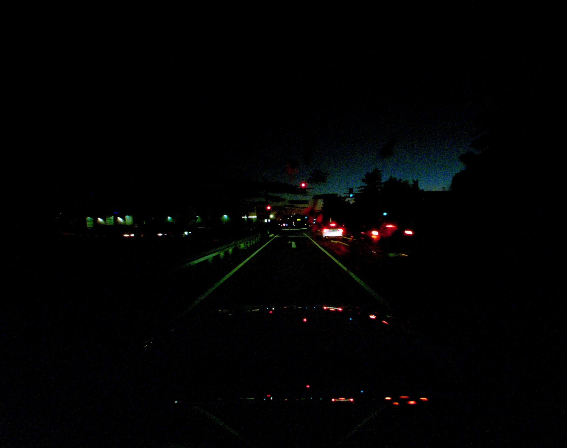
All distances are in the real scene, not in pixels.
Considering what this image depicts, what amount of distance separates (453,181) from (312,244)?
55279mm

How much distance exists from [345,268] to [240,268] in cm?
351

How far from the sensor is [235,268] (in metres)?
7.17

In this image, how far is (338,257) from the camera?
9084mm

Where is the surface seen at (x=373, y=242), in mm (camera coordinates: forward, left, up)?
(7489, -3034, -694)

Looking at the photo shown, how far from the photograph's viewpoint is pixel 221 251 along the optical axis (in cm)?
779

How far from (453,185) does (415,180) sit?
27.8 meters

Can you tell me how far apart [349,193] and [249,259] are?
24626mm

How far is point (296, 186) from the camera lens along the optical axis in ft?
89.5

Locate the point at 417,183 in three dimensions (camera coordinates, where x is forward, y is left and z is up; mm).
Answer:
(33289, -20364, 6024)

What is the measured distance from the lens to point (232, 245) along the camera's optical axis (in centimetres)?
941

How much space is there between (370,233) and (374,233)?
0.22 meters

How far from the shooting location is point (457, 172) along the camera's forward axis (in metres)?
51.0

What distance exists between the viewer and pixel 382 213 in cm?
4255

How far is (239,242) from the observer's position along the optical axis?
1075cm

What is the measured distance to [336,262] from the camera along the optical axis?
8.04 meters

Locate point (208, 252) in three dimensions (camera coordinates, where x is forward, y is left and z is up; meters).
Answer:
(6.78, 2.52, -0.95)
